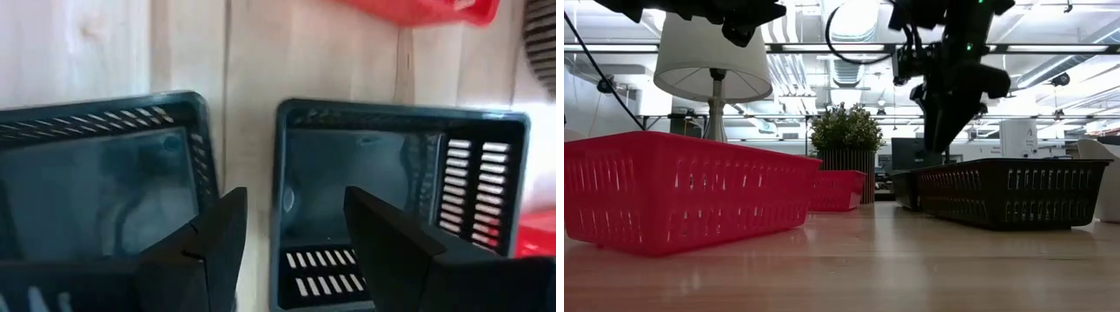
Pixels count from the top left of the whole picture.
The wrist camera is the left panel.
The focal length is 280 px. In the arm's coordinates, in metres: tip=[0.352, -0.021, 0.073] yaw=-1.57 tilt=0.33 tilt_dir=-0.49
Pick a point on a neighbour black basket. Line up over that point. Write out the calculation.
Neighbour black basket: at (97, 183)
Spot straight below the gripper: (273, 174)
Offset right in the picture ≈ -0.106 m
Offset up in the picture ≈ -0.003 m
Picture right, in the arm's axes = (cos(yaw), sin(yaw)) = (cos(-1.57), sin(-1.57)) = (0.001, -1.000)
Picture up, in the arm's axes = (-sin(yaw), cos(yaw)) = (1.000, 0.001)
Move = offset right · picture right + offset up · picture up = -0.106 · (0.001, -1.000) + (-0.003) · (1.000, 0.001) = (-0.003, 0.106) m
Goal = tip + move = (0.352, -0.021) + (-0.003, 0.106) = (0.349, 0.085) m
Distance to move = √((-0.003)² + 0.106²) = 0.106 m
Lined up before the move (within 0.02 m)? 0.106 ≥ 0.02, so no
